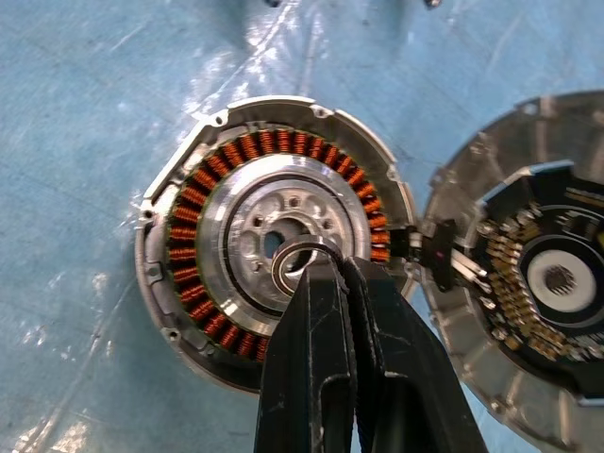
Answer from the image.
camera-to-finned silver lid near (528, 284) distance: 10 centimetres.
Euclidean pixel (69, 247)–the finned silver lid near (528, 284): 14 centimetres.
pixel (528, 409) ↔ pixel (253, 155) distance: 10 centimetres.
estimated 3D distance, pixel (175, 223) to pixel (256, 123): 4 centimetres.
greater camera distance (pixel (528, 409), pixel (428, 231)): Pixel (428, 231).
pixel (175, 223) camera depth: 11 centimetres.
